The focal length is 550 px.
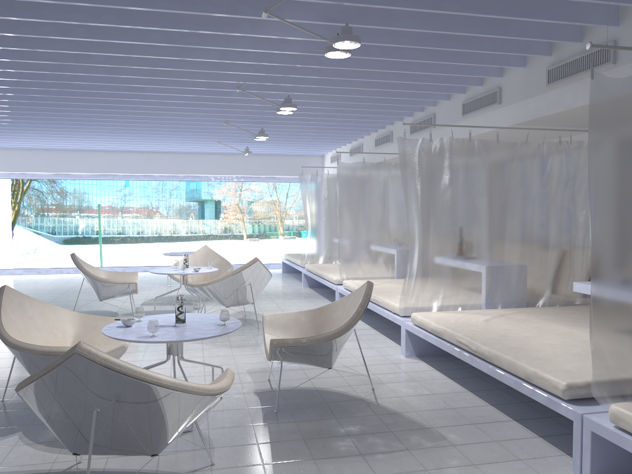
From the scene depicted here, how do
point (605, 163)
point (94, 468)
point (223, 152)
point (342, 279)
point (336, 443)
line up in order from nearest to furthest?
point (605, 163) → point (94, 468) → point (336, 443) → point (342, 279) → point (223, 152)

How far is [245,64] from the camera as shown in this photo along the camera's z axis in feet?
15.8

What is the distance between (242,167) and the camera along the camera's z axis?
11.5 meters

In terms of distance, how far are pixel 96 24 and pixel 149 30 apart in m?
0.46

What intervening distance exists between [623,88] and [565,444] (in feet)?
5.97

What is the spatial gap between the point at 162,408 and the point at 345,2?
243cm

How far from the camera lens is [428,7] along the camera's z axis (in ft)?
10.9

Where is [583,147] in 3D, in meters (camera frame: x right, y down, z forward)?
(2.44, -0.81, 4.99)

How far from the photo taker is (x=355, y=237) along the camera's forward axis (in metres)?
6.86

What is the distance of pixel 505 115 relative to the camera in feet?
16.2

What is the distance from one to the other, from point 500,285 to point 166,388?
3.58 metres

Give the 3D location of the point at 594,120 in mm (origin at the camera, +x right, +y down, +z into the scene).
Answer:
(1247, -521, 2449)

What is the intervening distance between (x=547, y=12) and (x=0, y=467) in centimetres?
403

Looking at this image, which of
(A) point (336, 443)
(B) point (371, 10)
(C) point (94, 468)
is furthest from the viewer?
(B) point (371, 10)

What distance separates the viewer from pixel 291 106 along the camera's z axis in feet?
17.3

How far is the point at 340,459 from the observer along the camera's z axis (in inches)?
107

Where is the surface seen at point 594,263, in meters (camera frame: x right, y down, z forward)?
(1.27, 0.12, 2.50)

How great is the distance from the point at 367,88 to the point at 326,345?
3037 millimetres

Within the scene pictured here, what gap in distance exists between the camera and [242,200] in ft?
43.5

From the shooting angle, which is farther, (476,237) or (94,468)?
(476,237)

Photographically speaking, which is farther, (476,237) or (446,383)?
(476,237)

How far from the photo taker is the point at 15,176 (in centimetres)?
1066

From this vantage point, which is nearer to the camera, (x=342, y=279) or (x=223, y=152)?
(x=342, y=279)
